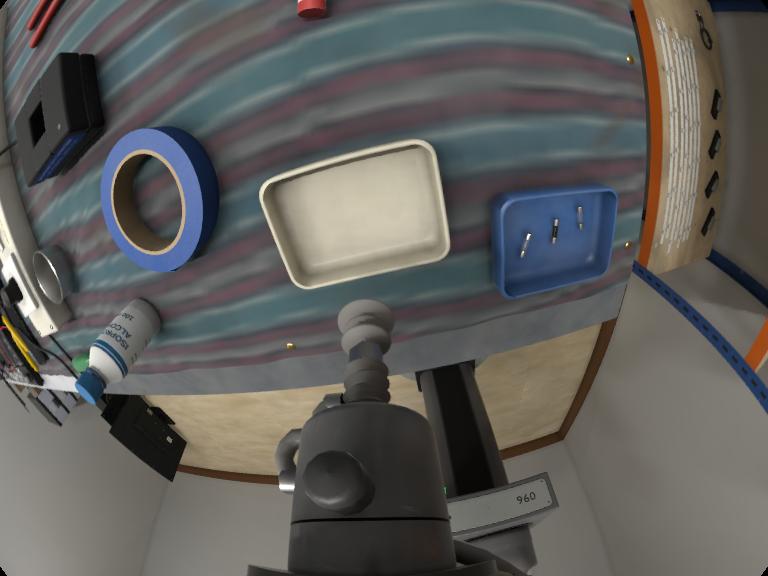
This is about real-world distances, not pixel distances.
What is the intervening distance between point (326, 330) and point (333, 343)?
0.02 m

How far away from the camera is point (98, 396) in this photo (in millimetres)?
140

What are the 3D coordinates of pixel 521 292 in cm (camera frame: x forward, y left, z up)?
(20.5, -10.7, -0.4)

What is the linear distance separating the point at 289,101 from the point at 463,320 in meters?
0.22

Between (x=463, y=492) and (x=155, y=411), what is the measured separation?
2.41 metres

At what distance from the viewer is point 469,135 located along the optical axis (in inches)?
6.56

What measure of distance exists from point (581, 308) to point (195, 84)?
1.291 feet

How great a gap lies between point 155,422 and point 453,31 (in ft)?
8.78

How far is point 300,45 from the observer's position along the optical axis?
0.426ft

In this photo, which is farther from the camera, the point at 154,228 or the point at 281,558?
the point at 281,558

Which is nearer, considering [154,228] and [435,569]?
[435,569]

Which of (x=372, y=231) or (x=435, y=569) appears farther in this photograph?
(x=372, y=231)

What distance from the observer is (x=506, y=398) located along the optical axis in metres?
1.62

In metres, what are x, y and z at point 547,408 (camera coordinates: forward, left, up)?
(1.754, -1.214, -0.895)

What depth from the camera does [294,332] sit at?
0.806ft

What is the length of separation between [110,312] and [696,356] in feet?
5.44

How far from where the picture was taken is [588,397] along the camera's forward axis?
1.54 m

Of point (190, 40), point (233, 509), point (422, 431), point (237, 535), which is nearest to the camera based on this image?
point (422, 431)

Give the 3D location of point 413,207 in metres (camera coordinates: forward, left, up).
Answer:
(0.189, -0.020, 0.055)

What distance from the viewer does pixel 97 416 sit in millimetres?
1536

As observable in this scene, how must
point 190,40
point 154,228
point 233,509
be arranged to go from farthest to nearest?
point 233,509 → point 154,228 → point 190,40

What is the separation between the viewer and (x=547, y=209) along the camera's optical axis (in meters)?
0.19

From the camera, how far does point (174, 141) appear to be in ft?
0.43
